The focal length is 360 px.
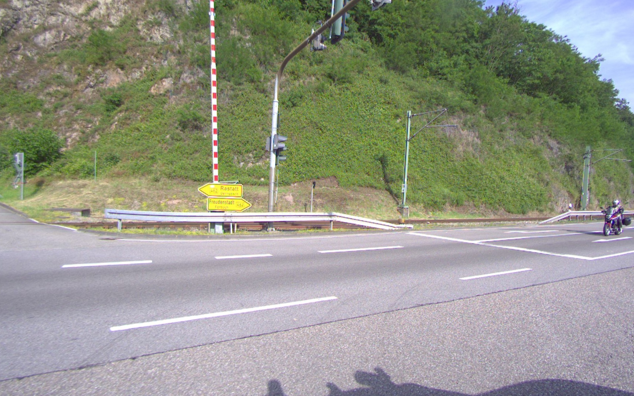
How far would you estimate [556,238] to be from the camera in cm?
1412

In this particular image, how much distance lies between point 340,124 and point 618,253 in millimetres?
25609

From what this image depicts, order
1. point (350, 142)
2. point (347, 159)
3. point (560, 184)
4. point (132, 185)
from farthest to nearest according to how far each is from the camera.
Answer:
point (560, 184), point (350, 142), point (347, 159), point (132, 185)

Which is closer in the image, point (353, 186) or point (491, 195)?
point (353, 186)

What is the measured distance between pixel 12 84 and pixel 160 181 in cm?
2402

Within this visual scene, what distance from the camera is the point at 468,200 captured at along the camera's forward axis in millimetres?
32147

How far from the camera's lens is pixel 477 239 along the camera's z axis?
12827 millimetres

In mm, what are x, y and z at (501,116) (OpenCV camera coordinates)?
(22327, -9448, 43380)

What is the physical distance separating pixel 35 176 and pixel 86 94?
1252 cm

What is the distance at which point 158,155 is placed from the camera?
2529cm

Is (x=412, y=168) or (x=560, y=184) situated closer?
(x=412, y=168)

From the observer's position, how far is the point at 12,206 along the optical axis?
58.0ft

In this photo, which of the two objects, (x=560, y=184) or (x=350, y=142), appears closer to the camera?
(x=350, y=142)

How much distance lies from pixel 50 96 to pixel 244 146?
2147 centimetres

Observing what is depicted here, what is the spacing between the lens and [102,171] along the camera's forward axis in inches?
958

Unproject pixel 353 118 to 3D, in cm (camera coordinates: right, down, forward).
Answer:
(362, -751, 3525)

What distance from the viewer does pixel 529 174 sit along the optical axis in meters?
41.3

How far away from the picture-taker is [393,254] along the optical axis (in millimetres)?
9225

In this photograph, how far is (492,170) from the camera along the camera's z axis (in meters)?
37.4

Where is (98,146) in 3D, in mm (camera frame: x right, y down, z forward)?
(-16650, -3804, 26806)

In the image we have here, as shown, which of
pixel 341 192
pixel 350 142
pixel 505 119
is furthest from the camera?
pixel 505 119

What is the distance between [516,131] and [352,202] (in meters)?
31.0

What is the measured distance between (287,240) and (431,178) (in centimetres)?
2530
